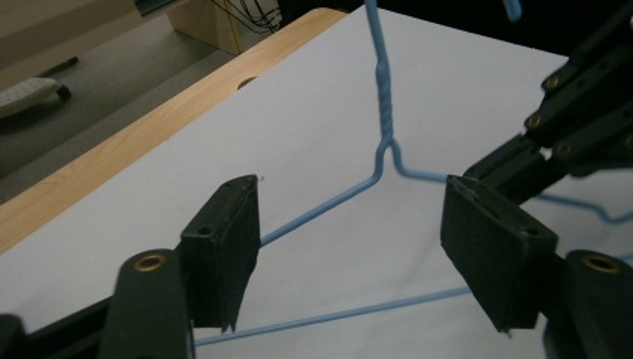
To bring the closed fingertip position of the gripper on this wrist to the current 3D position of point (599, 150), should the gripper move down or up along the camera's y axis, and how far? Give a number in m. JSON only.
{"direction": "up", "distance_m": 0.020}

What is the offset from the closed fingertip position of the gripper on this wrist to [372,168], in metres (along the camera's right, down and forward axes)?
(0.045, -0.019, 0.208)

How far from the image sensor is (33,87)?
137.1 cm

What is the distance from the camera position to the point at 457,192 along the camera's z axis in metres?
0.090

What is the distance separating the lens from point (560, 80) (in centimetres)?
16.0

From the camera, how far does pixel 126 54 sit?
5.543 ft

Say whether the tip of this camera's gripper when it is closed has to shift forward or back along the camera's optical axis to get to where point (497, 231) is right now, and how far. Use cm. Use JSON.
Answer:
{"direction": "back", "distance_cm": 4.0}

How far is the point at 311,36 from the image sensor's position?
521mm

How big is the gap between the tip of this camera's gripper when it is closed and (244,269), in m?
0.043

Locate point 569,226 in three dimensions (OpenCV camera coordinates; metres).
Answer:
(0.208, 0.039, 0.264)

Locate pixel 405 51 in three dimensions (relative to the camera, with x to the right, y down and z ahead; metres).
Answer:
(0.121, -0.175, 0.443)

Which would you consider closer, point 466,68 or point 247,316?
point 247,316

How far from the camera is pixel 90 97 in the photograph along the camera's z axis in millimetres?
1473

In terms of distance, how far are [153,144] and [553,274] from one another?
1.383 feet

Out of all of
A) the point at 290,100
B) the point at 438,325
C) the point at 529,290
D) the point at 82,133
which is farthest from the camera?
the point at 82,133

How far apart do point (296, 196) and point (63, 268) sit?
0.213m

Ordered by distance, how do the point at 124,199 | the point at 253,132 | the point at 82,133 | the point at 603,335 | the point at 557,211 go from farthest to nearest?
the point at 82,133, the point at 253,132, the point at 124,199, the point at 557,211, the point at 603,335

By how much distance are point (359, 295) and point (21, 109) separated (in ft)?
5.701

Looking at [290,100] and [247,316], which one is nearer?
[247,316]

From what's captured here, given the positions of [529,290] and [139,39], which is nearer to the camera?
[529,290]

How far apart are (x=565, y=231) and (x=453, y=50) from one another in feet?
0.910

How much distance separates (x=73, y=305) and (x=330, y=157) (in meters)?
0.256

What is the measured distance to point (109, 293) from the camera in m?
0.263

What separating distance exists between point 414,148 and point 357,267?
14.2 cm

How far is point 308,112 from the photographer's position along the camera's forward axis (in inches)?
15.00

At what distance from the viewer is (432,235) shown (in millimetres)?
271

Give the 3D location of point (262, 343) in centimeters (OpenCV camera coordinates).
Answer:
(-3.9, 11.7, 23.0)
